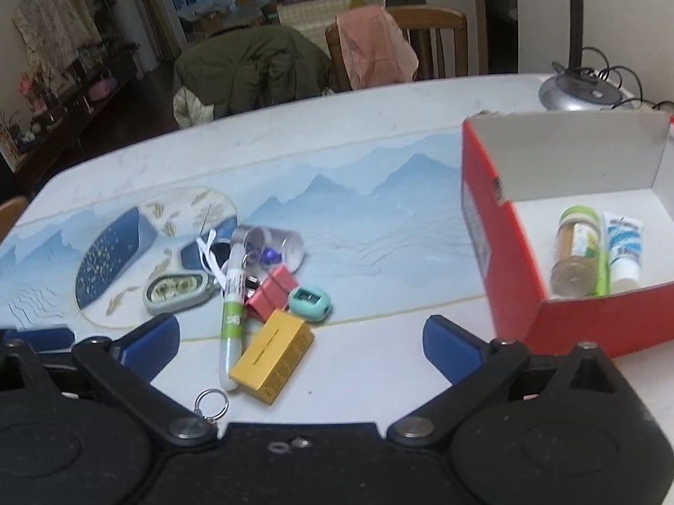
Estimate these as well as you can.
[request] The yellow carton at (x=275, y=352): how wide?
[reply] About 41 mm
[request] Which one is closer to the lens, the glue pen at (x=235, y=276) or the yellow carton at (x=275, y=352), in this image?
[reply] The yellow carton
[request] Depth reading at the box at (x=528, y=167)?
[reply] About 346 mm
